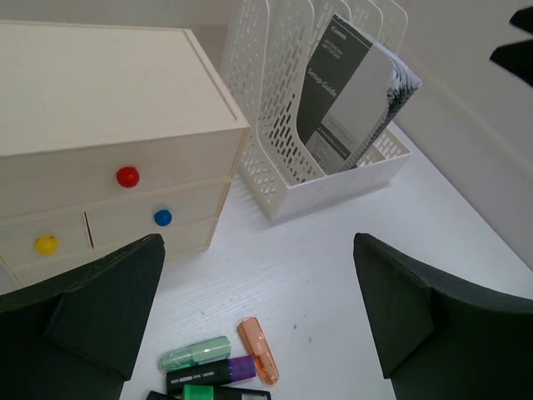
For the shortest reach from an image edge to the red knob, should the arm enter from the left or right edge?
Answer:
Left.
Pushing the drawer box seen at (130, 220) from its left side in the image, would it travel toward the middle or the edge of the photo?
Answer:
The middle.
